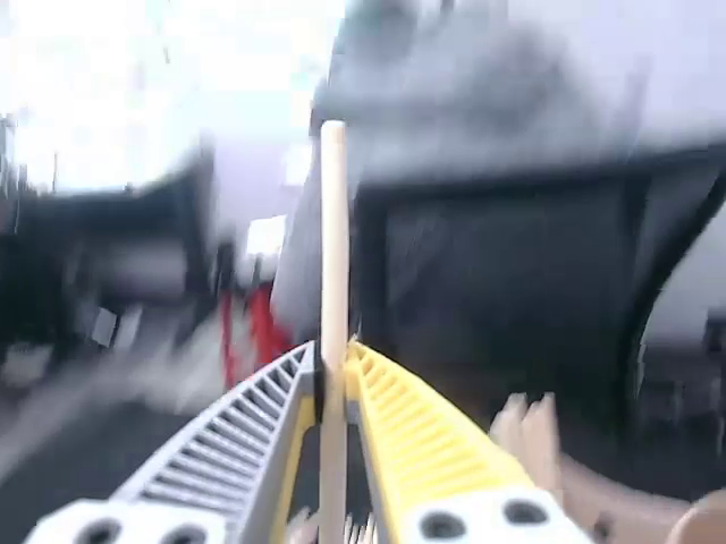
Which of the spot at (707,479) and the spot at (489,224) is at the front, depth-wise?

the spot at (707,479)

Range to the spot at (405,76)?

63.2 cm

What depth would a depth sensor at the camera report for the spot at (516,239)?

57.8 cm

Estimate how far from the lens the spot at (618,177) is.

56.0 cm

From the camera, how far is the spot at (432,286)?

60.1 cm

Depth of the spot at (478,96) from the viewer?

62.2 cm

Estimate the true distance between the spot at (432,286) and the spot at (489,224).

9.5 cm

